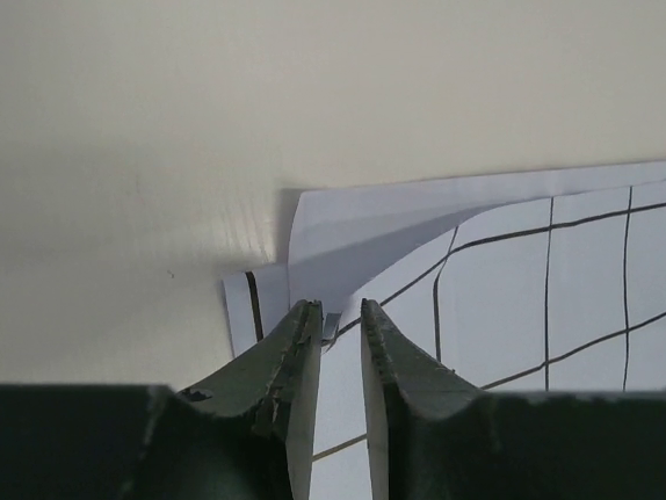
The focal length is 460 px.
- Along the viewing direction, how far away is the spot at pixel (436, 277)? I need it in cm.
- That's 22.3 cm.
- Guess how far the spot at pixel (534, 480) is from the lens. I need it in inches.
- Its depth is about 1.1 in.
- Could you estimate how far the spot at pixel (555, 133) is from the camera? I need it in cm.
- Estimated at 25.6 cm.
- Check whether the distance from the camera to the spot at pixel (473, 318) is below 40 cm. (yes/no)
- Yes.
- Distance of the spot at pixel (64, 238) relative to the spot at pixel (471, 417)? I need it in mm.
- Around 153 mm, point to point.
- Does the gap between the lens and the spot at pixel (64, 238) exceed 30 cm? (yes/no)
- No.
